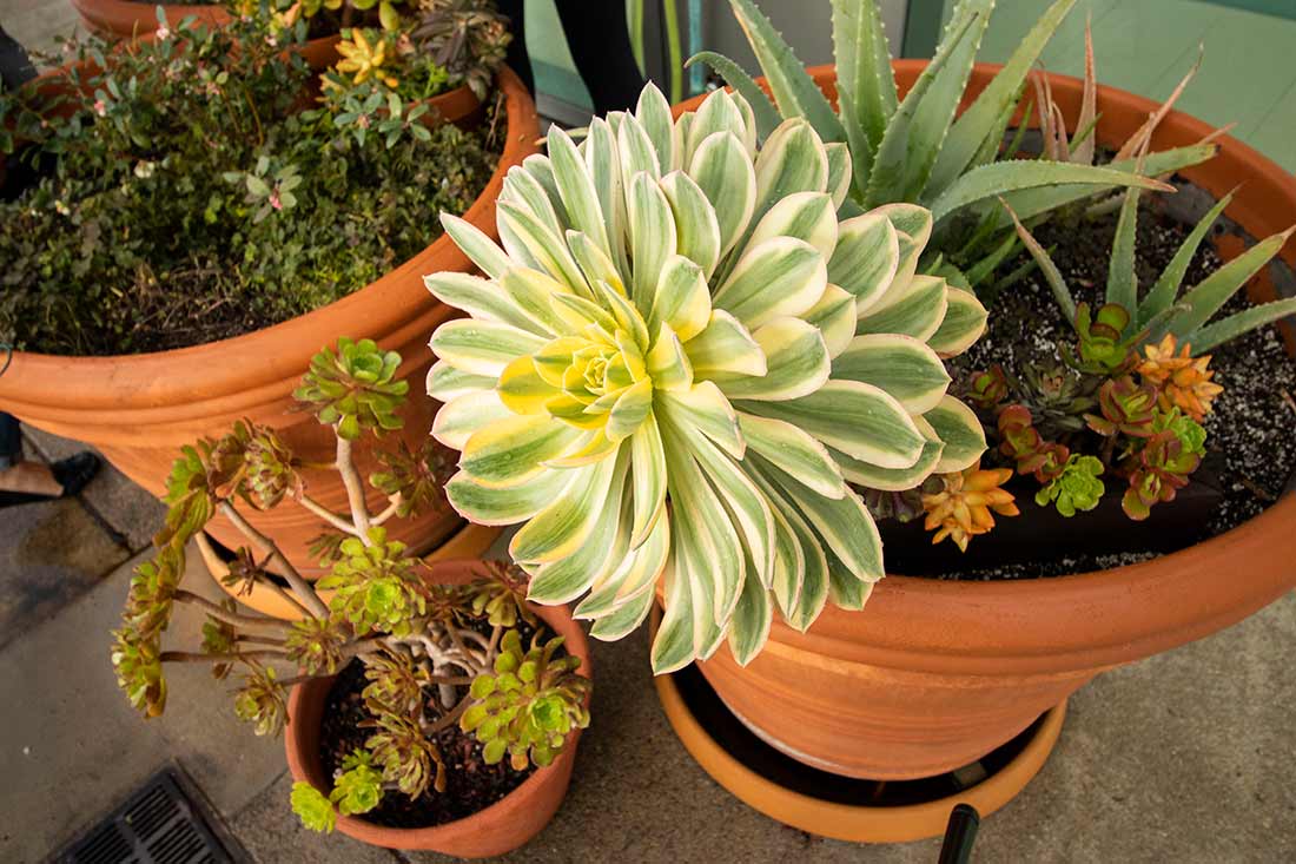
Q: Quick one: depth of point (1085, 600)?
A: It's roughly 25.1 inches from the lens.
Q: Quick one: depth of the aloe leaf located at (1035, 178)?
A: It's roughly 25.5 inches from the lens.
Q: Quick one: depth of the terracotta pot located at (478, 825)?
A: It's roughly 32.7 inches from the lens.
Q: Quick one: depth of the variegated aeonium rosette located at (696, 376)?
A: It's roughly 22.6 inches from the lens.
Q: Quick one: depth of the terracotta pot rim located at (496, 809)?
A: It's roughly 32.9 inches from the lens.
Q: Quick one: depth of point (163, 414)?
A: It's roughly 32.1 inches from the lens.
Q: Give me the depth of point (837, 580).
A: Estimated at 24.1 inches.
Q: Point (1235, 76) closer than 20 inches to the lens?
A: no
